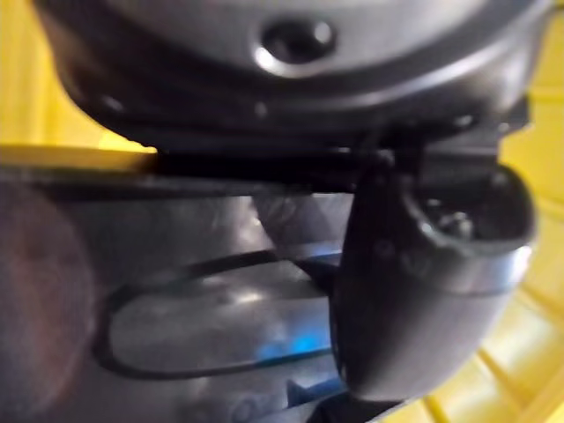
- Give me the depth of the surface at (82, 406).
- 0.100 meters.
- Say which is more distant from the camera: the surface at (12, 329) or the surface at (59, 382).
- The surface at (59, 382).
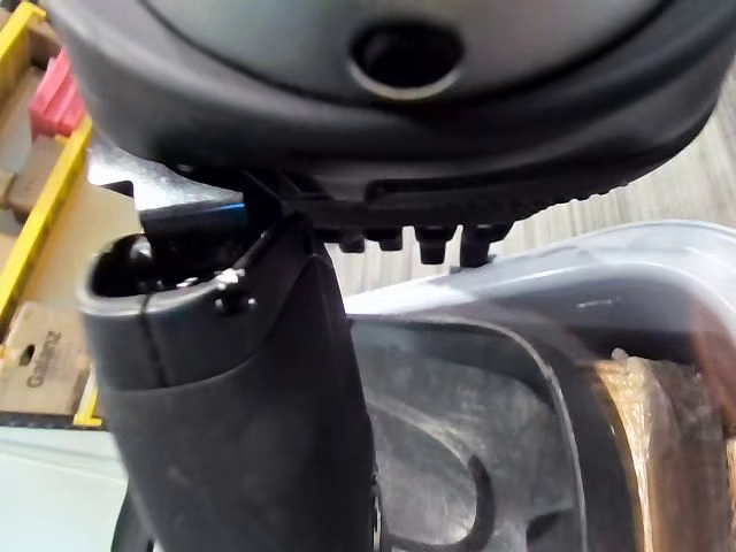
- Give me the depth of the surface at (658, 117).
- 0.057 meters.
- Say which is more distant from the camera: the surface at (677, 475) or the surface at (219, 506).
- The surface at (677, 475).
